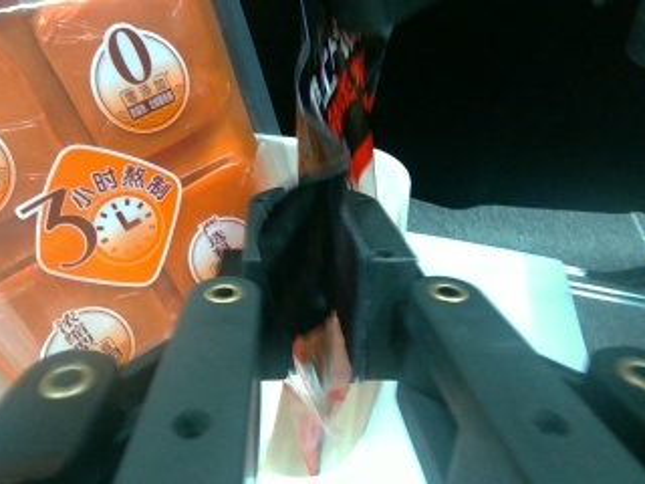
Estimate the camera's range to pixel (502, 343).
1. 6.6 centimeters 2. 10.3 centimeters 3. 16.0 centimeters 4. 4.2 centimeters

1

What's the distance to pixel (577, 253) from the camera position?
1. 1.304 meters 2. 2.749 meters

1

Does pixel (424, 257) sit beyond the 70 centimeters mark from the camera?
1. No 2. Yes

1

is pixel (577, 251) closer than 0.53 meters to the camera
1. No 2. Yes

1

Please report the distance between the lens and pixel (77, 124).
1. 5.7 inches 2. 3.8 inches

1

